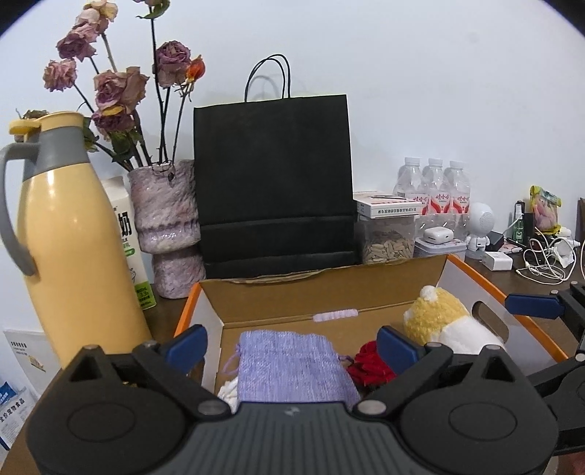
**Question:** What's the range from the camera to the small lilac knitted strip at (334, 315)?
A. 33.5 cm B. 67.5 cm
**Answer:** A. 33.5 cm

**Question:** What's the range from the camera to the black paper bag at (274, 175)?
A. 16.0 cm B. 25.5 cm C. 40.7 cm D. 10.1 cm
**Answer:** C. 40.7 cm

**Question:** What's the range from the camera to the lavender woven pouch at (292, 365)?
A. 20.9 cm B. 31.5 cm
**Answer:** A. 20.9 cm

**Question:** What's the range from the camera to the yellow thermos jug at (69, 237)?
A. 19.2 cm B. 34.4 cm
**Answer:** A. 19.2 cm

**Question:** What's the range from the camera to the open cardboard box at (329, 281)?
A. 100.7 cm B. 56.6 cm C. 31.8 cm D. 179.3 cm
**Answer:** C. 31.8 cm

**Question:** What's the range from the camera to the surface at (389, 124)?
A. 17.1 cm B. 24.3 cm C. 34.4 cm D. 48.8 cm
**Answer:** D. 48.8 cm

